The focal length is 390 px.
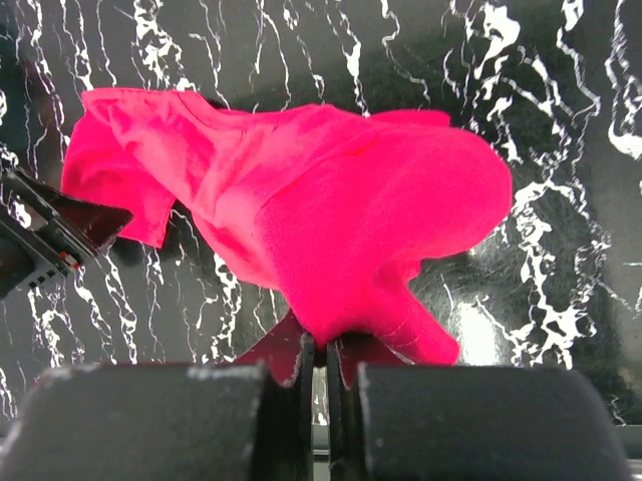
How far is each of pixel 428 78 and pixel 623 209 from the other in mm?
192

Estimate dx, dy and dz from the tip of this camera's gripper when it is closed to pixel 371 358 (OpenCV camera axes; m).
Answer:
(0.012, 0.004, -0.067)

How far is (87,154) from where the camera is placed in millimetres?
421

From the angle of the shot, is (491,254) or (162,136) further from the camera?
(162,136)

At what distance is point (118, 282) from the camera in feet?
1.591

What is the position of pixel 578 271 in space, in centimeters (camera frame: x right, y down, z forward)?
(21.2, 2.2, 32.6)

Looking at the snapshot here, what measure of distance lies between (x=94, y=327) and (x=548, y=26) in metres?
0.591

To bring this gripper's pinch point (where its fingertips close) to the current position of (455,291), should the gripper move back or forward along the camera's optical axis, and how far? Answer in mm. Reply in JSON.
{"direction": "forward", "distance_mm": 211}

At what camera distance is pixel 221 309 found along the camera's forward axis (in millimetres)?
442

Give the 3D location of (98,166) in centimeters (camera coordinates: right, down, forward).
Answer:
(-24.6, -8.5, 42.4)

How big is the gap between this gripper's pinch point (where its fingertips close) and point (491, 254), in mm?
247

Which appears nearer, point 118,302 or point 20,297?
point 118,302

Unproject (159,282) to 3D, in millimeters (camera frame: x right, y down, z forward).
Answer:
(-196, 44, 465)

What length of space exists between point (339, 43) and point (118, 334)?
16.93 inches

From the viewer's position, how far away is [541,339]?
34.2 centimetres

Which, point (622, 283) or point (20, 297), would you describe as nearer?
point (622, 283)

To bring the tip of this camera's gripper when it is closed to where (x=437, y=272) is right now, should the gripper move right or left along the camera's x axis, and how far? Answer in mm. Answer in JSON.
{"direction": "right", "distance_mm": 106}

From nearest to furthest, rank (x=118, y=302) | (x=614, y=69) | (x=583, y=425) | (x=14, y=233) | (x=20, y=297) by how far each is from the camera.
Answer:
(x=583, y=425), (x=614, y=69), (x=14, y=233), (x=118, y=302), (x=20, y=297)

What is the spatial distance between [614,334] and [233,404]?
1.273ft

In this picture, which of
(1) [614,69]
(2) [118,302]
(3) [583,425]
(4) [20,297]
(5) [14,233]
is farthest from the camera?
(4) [20,297]

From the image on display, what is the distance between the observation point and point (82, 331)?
51.6 cm

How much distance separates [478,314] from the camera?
35.6 centimetres

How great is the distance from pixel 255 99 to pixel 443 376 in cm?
40.7

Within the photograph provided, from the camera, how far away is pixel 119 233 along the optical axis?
44.6 cm

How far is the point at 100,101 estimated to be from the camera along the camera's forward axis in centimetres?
40.4

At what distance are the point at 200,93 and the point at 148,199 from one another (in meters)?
0.129

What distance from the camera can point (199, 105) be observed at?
1.245 feet
